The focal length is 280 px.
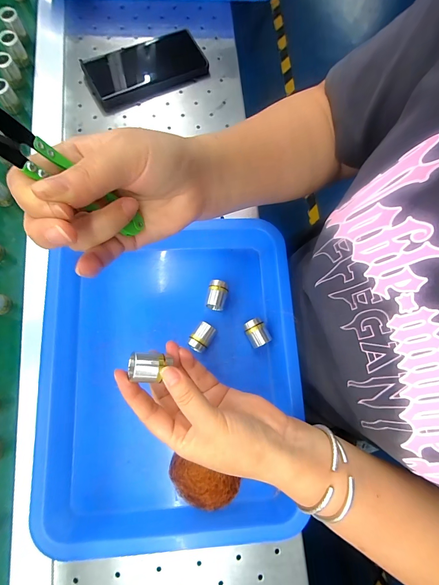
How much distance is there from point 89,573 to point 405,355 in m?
0.345

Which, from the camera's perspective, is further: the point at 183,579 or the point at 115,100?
the point at 115,100

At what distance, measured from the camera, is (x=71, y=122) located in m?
0.391

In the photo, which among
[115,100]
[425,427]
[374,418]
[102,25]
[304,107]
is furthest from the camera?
[102,25]

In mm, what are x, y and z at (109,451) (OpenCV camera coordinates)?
(-116, 167, 269)

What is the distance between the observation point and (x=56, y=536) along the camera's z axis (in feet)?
0.718

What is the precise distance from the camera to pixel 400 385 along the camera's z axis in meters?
0.188

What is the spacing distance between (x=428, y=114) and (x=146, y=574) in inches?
17.11

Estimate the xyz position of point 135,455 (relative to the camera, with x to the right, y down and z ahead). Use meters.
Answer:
(-0.088, 0.172, 0.270)

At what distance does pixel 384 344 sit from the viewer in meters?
0.200

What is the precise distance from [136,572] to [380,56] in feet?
1.618

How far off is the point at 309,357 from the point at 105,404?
0.231 meters

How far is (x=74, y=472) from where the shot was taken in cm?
25.7

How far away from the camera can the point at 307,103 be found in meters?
0.281

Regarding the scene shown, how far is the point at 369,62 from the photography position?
0.789 ft

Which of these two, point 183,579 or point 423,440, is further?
point 183,579

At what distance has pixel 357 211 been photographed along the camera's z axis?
0.714ft

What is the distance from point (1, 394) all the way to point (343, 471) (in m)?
0.347

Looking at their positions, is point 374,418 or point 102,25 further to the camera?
point 102,25

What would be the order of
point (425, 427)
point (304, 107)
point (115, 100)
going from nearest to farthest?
point (425, 427) < point (304, 107) < point (115, 100)

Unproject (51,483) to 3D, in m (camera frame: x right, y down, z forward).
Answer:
(-0.162, 0.185, 0.245)

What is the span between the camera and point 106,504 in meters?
0.247

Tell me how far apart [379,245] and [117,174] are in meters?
0.180
